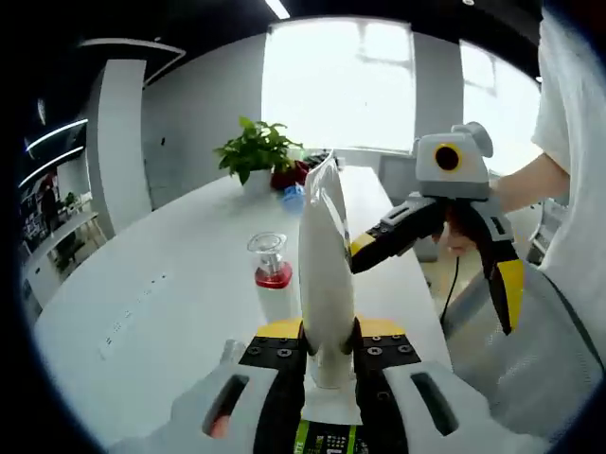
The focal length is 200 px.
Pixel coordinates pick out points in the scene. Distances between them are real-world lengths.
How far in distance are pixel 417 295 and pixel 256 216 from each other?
1.875 ft

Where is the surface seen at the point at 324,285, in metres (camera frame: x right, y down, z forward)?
(0.001, 0.022, 0.082)

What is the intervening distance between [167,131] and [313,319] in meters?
3.32

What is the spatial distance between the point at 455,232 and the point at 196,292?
1.469ft

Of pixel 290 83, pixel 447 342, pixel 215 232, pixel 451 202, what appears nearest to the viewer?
pixel 451 202

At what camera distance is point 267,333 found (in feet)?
0.30

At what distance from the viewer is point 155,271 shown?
37.6 cm

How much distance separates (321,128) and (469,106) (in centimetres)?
182.8

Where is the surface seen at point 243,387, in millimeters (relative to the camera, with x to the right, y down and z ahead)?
(-28, 55, 51)

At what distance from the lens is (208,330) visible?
264 millimetres

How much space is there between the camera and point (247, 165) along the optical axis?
0.76 metres

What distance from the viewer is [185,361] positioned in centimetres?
20.1

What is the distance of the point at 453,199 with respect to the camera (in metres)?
0.17

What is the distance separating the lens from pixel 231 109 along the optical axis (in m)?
1.91

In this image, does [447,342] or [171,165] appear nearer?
[447,342]

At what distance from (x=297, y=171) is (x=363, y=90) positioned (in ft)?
5.27

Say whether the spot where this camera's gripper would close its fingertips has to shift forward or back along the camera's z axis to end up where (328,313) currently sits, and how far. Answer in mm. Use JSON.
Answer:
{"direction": "back", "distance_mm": 39}

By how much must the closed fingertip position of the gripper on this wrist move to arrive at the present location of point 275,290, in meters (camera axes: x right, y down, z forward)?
(-0.048, 0.011, 0.078)

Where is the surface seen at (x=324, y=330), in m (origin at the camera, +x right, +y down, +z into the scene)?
(0.001, 0.046, 0.087)

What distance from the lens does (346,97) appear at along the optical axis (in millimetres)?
1809

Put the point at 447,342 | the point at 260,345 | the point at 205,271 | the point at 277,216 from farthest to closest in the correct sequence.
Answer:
1. the point at 277,216
2. the point at 205,271
3. the point at 447,342
4. the point at 260,345

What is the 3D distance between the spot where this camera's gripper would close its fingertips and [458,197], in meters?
0.17

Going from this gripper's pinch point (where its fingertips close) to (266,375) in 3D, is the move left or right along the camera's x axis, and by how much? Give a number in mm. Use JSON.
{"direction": "left", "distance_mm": 17}

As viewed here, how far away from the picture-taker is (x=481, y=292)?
0.23m

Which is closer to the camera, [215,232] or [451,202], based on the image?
[451,202]

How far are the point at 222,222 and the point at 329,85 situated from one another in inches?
78.07
